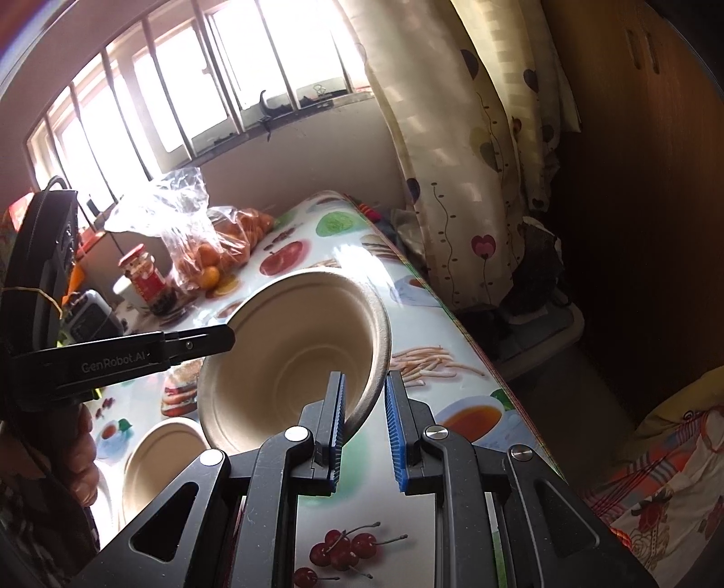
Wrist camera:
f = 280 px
- How far is pixel (x=348, y=373) from me, looking through this camera (cm)? Number only.
= 17
- More than 100 cm between the camera and pixel (x=313, y=73)?
= no
- What's the distance to pixel (x=239, y=85) from the camera position (cm)? Number only.
= 50
- How far back from the lens is pixel (x=311, y=443) (cm)? Number only.
= 8
- Find the depth of pixel (x=157, y=250). [cm] Number only.
= 62
- how far is it pixel (x=157, y=250) to pixel (x=232, y=429)
[cm] Number only.
= 72
